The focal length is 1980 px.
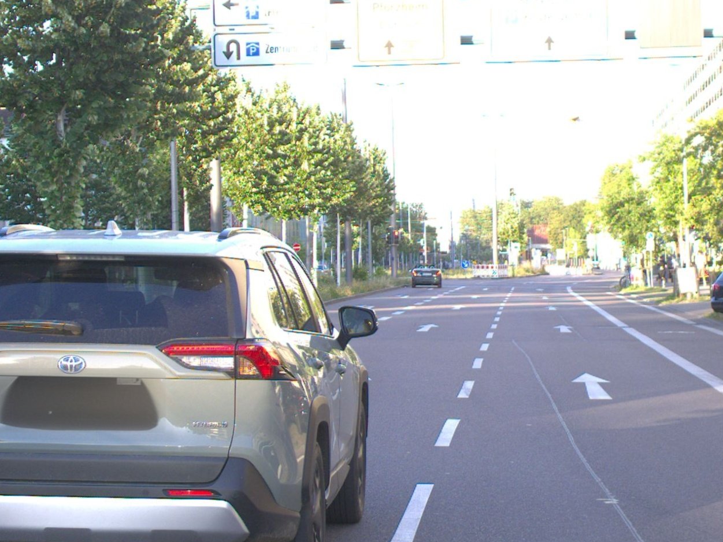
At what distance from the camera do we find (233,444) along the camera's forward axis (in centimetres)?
749

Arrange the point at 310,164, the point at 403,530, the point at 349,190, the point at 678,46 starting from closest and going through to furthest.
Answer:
the point at 403,530, the point at 678,46, the point at 310,164, the point at 349,190

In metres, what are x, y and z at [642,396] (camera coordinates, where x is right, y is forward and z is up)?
(3.42, 24.05, -1.52)

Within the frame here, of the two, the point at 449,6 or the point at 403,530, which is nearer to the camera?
the point at 403,530

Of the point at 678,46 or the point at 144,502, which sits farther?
the point at 678,46

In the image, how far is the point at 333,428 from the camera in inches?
348

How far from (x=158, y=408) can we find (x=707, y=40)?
33568mm

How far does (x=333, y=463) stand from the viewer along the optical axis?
871 centimetres

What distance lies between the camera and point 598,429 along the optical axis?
19.4 m

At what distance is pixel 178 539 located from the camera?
7392 mm

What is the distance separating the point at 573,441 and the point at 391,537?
667 cm

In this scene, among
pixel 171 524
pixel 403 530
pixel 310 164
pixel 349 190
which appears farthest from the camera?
pixel 349 190

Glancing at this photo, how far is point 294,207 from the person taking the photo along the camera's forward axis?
57.6 meters

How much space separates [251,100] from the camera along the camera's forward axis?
4781 centimetres

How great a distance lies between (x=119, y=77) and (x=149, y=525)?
20.7 meters

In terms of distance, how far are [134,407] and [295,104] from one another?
5042cm

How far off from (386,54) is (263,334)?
3269cm

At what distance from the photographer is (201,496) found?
7.44 meters

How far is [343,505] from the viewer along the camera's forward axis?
9.45 m

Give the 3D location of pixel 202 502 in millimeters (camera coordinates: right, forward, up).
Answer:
(-597, 7439, -867)

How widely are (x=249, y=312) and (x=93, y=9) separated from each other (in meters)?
20.1

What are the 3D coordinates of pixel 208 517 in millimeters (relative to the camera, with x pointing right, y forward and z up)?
(-577, 7462, -924)

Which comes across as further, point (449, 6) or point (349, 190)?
point (349, 190)
